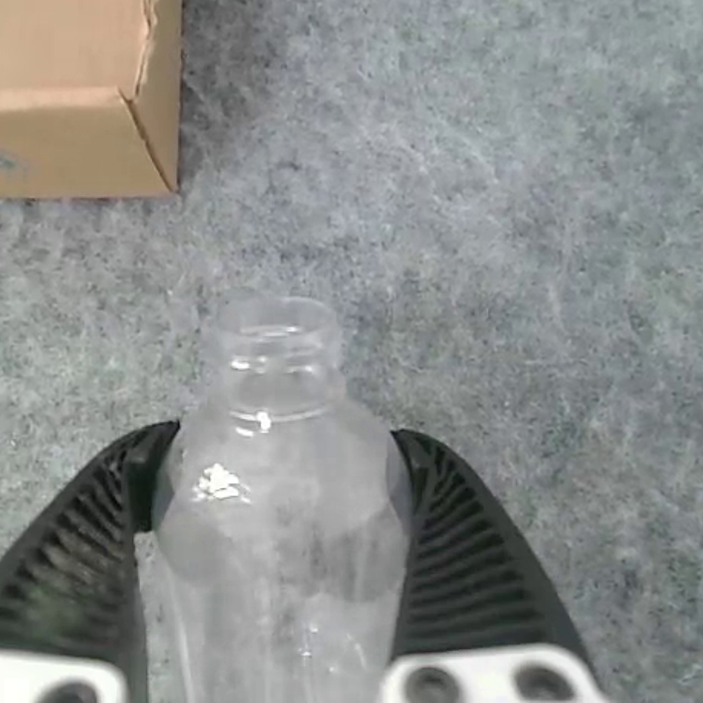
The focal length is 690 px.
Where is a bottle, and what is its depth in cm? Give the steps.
Location: (284, 502)
Endpoints: (155, 500), (410, 500)
Span in the image = 410 - 155 = 255 px
Physical span ≈ 4.3 cm
Depth = focal length · physical span / span in the image = 690 · 4.3 / 255 = 11.6 cm
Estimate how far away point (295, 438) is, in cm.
12.3
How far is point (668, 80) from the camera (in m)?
0.192
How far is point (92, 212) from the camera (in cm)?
19.2
